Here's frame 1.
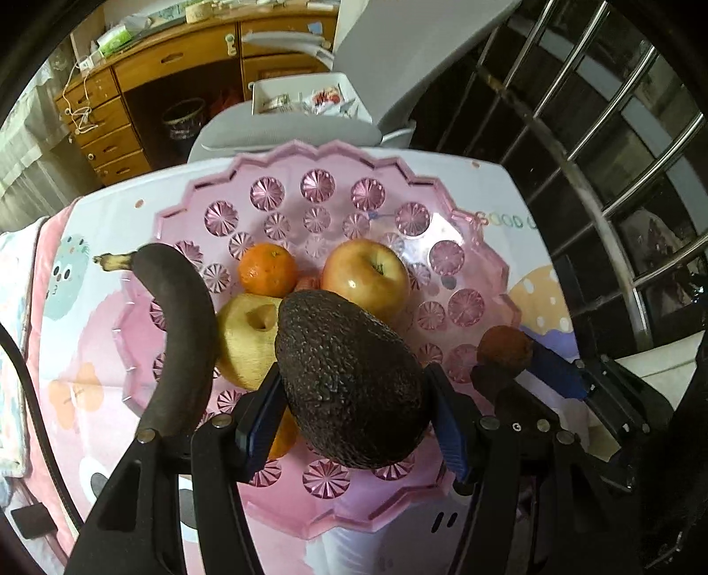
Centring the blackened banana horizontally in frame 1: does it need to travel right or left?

right

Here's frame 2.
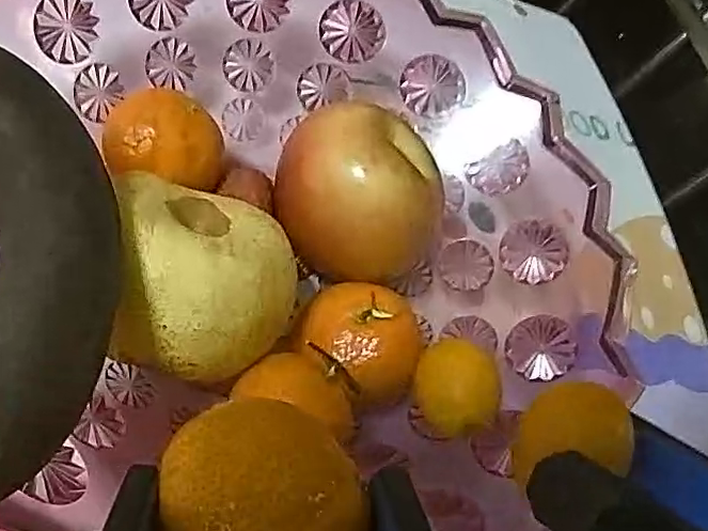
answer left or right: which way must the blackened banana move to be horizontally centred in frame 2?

right

